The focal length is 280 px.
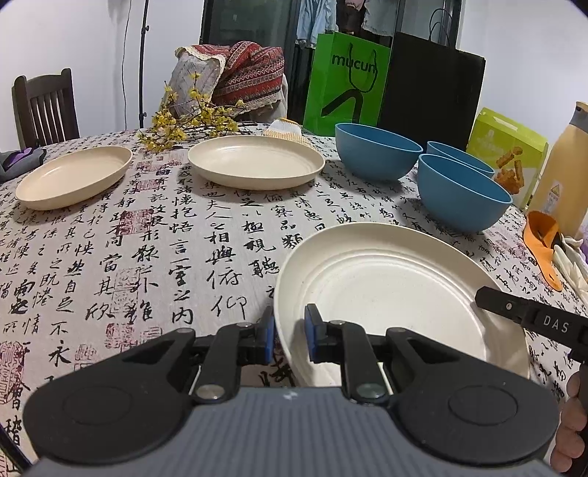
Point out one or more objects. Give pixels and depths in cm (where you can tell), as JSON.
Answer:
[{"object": "green snack box", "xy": [510, 150], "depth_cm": 48.1}, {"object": "green bag", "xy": [346, 80], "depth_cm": 56.8}, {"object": "large cream plate", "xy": [397, 289], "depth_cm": 20.8}, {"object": "tan bottle", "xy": [563, 173]}, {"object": "wooden chair", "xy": [43, 106]}, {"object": "black bag", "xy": [430, 88], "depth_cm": 56.0}]

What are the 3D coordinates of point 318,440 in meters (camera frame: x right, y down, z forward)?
(0.005, 0.038, 0.043)

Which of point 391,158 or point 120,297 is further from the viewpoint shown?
point 391,158

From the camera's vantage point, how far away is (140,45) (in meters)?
1.12

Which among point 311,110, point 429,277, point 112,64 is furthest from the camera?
point 112,64

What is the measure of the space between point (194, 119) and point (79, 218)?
1.036 feet

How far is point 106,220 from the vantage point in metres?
0.25

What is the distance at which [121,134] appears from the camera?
0.54 meters

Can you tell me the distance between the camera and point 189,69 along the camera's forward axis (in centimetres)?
86.6

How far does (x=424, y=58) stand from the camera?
1.721 feet

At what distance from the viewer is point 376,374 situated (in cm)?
6.5

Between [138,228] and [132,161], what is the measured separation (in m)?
0.22

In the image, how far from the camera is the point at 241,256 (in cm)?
23.6

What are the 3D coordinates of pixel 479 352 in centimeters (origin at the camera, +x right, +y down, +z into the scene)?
(14.5, 8.4, 16.4)

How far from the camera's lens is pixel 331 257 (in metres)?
0.21

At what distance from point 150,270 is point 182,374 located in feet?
0.51

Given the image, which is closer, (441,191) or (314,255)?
(314,255)

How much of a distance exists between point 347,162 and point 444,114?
41.5 centimetres
